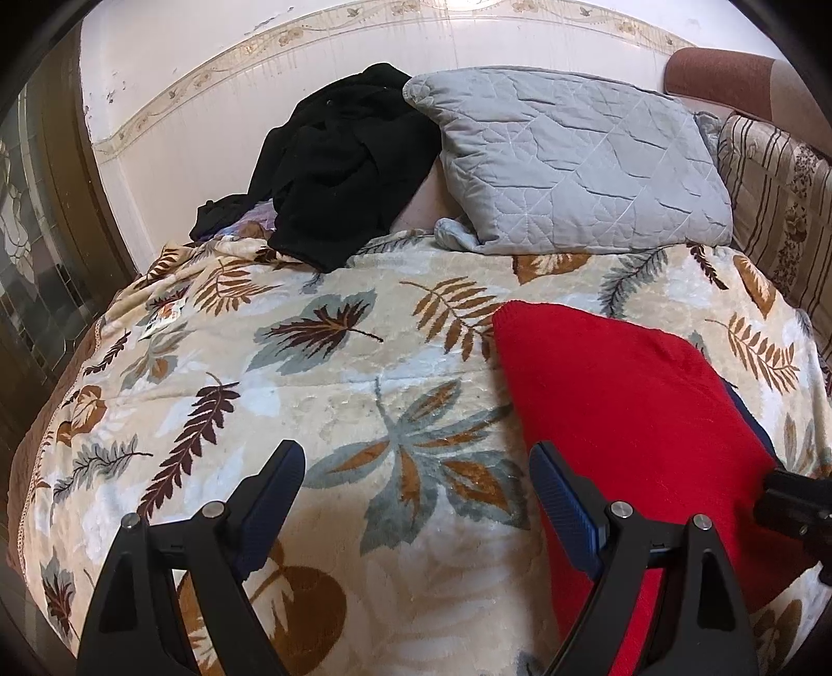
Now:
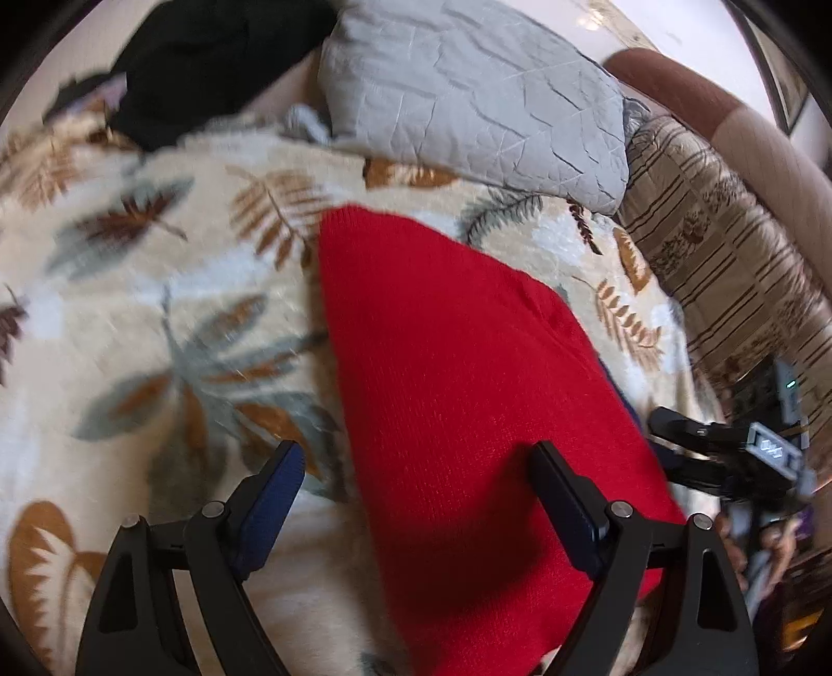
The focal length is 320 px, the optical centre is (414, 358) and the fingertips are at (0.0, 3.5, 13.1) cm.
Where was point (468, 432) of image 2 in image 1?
[609, 461]
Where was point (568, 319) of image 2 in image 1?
[698, 360]
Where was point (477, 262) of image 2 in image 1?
[617, 329]
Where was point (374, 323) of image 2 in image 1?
[547, 391]
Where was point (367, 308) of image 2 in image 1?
[541, 381]
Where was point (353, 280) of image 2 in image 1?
[527, 362]
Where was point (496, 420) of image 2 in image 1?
[630, 451]
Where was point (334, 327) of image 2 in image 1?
[514, 399]
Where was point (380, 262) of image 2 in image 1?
[545, 346]
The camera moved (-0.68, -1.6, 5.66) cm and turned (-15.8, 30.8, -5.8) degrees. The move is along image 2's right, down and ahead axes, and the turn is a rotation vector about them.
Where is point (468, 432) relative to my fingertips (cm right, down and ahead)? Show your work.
Same point in image 1: (609, 461)
Lens distortion: too large to triangulate
Estimated depth ≈ 11.9 cm
Right of the camera = (x - centre x) · depth / focal length = (468 - 414) · 11.9 / 320 = 2.0 cm
Down from the camera = (y - centre y) · depth / focal length = (432 - 358) · 11.9 / 320 = 2.8 cm
From the fingertips = (right, down, depth) - fingertips = (2.0, 2.8, 11.9) - (0.0, 3.5, 13.1) = (2.0, -0.7, -1.2) cm
Between the fingers? maybe
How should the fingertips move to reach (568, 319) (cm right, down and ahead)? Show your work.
Same point in image 1: (698, 360)
Lens distortion: too large to triangulate
Estimated depth ≈ 21.6 cm
Right of the camera ≈ 11.4 cm
Down from the camera ≈ -2.9 cm
From the fingertips = (right, down, depth) - fingertips = (11.4, -2.9, 21.6) - (0.0, 3.5, 13.1) = (11.4, -6.4, 8.5) cm
Between the fingers? no
